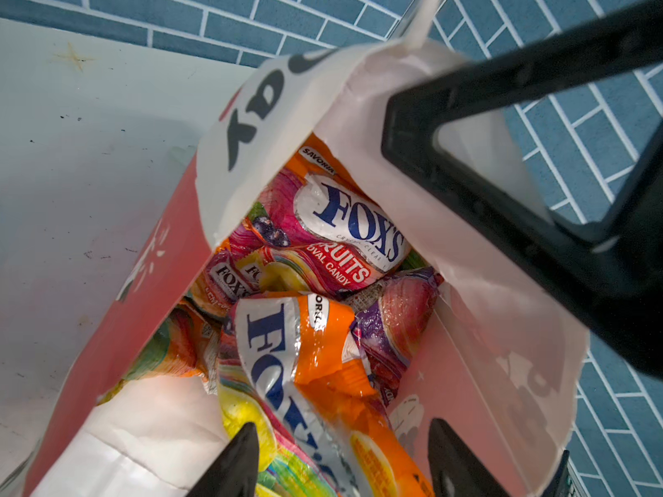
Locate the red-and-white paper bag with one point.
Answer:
(140, 327)

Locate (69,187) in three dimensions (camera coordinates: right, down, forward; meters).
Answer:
(-0.242, -0.052, 0.274)

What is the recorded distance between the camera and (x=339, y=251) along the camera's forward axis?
0.142m

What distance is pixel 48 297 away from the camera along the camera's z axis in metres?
0.233

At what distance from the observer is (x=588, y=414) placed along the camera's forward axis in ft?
1.548

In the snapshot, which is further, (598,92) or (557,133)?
(557,133)

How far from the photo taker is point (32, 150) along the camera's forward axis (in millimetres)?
272

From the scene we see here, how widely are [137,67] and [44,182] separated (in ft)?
0.585

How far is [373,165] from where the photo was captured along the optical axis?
9.0 cm

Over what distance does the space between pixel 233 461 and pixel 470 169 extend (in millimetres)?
89

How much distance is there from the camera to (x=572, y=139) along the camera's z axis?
16.80 inches

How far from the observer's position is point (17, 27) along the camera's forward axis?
0.312m

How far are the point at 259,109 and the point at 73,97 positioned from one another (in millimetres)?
357

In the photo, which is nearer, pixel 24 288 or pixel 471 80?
pixel 471 80

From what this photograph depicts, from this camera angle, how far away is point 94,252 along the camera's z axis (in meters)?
0.262

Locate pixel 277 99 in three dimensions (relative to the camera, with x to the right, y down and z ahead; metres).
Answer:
(-0.013, -0.034, 0.073)

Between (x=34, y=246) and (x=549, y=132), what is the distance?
25.73 inches

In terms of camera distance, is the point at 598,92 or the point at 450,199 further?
the point at 598,92
